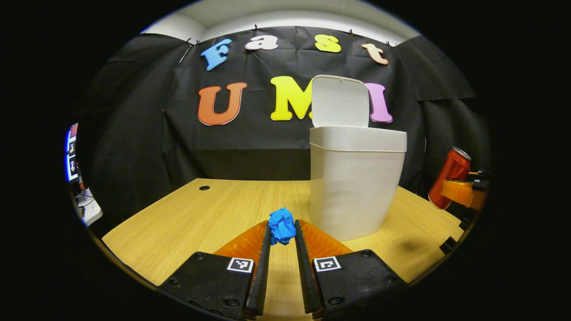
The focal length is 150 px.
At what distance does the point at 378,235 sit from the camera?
247mm

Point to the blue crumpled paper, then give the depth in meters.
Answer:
(281, 225), 0.126 meters

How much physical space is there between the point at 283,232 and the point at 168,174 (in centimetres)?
88.1

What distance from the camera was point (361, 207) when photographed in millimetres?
223

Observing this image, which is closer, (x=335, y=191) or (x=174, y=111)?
(x=335, y=191)

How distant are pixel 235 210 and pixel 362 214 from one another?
0.347 m

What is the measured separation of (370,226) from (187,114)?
95.4 cm

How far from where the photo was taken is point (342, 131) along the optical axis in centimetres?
19.2

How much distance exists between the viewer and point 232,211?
0.386 m

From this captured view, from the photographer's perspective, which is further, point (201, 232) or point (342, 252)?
point (201, 232)

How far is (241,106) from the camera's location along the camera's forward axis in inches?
25.62

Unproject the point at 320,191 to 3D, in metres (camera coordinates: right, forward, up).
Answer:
(0.068, 0.258, -0.058)

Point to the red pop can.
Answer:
[450, 174]

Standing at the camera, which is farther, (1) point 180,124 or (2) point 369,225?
(1) point 180,124

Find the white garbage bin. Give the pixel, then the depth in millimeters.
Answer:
[355, 187], 213 millimeters

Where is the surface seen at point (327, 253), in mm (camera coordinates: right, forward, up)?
(30, 78, -70)

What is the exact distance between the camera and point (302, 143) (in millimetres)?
695

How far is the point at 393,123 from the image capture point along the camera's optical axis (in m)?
0.621

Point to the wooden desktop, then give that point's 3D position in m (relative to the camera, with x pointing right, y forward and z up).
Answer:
[196, 218], at (-0.249, 0.323, -0.172)

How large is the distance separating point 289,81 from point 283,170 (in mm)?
547

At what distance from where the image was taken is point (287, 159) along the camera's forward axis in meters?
0.702
